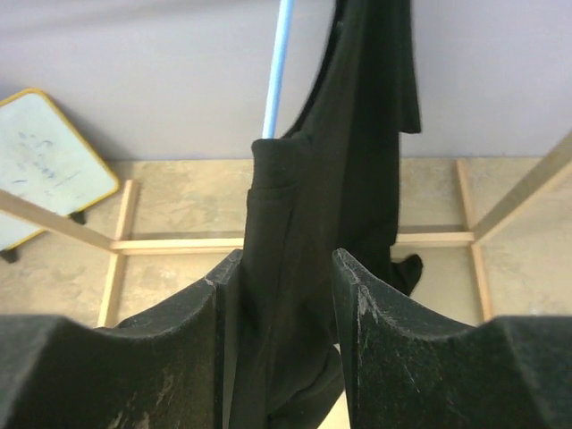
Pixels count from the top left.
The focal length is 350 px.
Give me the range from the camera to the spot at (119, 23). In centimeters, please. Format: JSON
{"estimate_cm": 42.6}
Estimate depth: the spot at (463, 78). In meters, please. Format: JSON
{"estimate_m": 0.452}
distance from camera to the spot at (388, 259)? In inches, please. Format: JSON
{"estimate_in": 21.0}
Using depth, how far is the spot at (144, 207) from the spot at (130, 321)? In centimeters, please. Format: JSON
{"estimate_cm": 64.5}
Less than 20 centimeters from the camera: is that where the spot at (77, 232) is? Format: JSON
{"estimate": false}
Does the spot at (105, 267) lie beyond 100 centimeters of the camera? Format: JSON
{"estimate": false}
